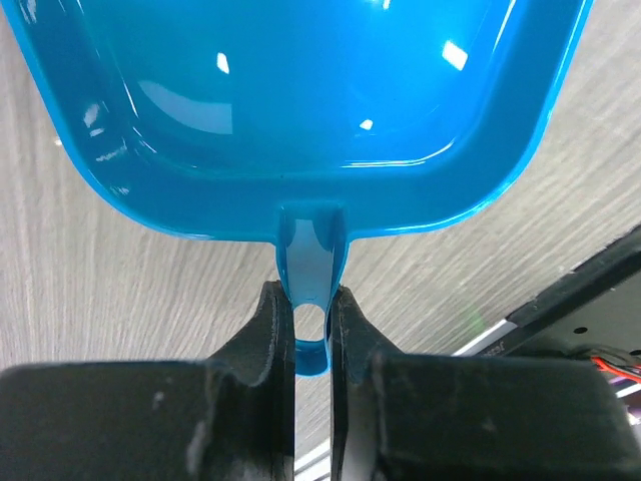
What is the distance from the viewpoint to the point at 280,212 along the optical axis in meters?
0.108

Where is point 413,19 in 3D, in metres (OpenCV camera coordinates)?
(0.023, -0.055, 0.096)

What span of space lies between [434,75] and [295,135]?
1.60 inches

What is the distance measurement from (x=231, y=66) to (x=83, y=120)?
3.8 centimetres

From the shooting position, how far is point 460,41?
10.0cm

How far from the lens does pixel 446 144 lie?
11.2 centimetres

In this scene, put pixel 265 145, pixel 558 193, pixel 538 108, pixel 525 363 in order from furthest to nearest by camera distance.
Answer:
pixel 558 193 > pixel 265 145 > pixel 538 108 > pixel 525 363

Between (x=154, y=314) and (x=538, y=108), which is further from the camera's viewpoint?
(x=154, y=314)

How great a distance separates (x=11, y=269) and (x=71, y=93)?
0.157 metres

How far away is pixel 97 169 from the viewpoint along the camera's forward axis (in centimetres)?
9.3

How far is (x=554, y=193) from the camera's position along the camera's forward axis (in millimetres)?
148

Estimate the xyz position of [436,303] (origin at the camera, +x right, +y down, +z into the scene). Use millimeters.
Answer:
(58, 31, 198)

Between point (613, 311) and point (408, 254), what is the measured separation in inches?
4.33

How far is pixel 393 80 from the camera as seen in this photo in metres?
0.104

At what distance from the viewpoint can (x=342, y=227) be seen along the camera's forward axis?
0.107m

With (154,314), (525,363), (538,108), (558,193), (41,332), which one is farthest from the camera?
(41,332)

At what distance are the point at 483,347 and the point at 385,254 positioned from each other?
0.097 meters

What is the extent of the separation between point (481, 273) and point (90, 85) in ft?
0.539

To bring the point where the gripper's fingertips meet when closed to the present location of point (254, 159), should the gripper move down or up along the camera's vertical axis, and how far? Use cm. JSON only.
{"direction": "up", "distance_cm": 4.2}

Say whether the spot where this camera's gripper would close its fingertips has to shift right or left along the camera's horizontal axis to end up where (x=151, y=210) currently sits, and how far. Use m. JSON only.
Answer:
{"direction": "left", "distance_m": 0.040}

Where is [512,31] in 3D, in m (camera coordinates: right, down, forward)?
(0.046, -0.051, 0.094)

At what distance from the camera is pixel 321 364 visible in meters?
0.150

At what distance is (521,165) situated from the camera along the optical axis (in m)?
0.095

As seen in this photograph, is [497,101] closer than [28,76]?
Yes

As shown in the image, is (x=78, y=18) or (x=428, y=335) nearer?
(x=78, y=18)

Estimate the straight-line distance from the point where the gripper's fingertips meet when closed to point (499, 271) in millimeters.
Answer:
90

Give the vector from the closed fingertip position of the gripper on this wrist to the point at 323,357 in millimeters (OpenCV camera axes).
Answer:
(4, 26, 2)
